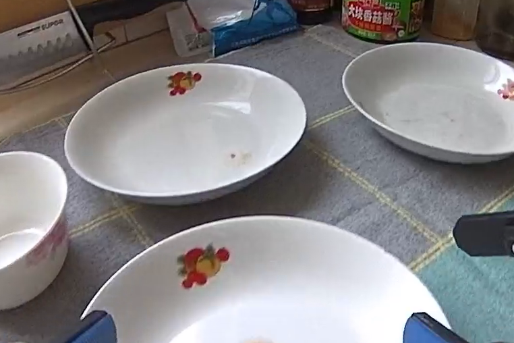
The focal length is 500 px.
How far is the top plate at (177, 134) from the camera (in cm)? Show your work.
True span: about 17.6 cm
Edges: (64, 148), (306, 119)
Apparent span = sqrt((306 - 64)^2 + (148 - 119)^2) = 244 px
Distance from the camera = focal length * true span / apparent span = 500 * 17.6 / 244 = 36.1 cm
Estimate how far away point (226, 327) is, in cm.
25.6
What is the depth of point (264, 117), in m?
0.393
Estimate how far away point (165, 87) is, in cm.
42.5
